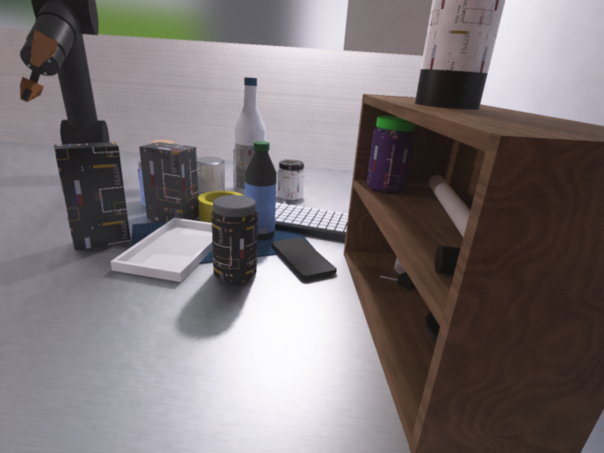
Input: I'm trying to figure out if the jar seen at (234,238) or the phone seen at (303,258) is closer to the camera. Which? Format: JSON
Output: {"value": "jar"}
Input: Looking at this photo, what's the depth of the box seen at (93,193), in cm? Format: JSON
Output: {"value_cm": 64.4}
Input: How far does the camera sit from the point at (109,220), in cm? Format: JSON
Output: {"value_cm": 67.5}
